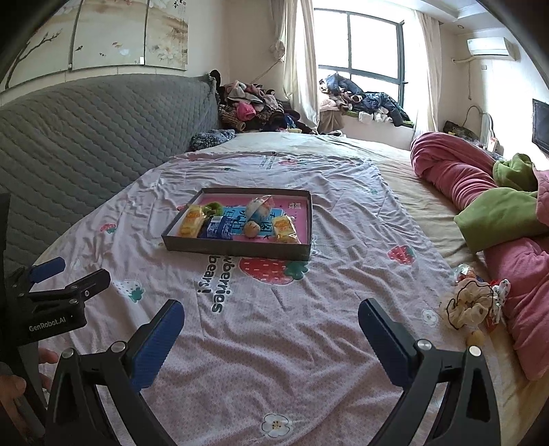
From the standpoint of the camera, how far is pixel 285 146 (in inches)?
43.93

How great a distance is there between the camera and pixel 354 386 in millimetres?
178

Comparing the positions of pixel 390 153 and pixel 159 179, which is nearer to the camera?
pixel 159 179

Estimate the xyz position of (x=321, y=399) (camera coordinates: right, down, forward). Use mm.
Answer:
(51, 170, 172)

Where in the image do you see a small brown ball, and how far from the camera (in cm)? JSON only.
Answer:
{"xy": [251, 228], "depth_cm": 40.5}

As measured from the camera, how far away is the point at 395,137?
7.383ft

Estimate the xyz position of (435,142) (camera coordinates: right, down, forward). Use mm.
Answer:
(655, -392, 590)

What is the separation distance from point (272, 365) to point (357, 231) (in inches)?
13.02

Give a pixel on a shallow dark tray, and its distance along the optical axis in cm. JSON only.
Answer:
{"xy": [237, 248], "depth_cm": 37.3}

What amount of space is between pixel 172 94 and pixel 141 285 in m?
1.247

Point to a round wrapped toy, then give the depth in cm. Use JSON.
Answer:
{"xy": [259, 208], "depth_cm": 42.6}

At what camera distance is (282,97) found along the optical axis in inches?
82.86

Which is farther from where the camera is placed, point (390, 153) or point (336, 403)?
point (390, 153)

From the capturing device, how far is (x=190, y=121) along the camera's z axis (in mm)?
1168

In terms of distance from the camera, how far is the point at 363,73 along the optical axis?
2266 millimetres

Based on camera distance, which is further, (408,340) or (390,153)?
(390,153)

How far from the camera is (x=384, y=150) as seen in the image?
1.182m

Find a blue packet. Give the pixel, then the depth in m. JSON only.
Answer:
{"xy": [220, 228], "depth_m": 0.407}

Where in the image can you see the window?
(374, 48)

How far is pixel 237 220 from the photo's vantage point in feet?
1.543

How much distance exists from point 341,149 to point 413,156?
45.7 centimetres

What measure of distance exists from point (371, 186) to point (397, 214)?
0.559ft

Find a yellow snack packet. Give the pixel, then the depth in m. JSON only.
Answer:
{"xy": [191, 220], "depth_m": 0.411}
